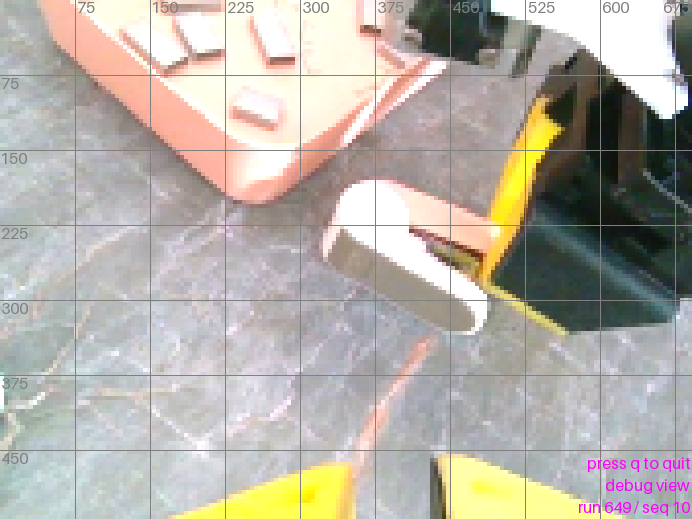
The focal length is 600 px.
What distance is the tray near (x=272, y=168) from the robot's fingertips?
134 mm
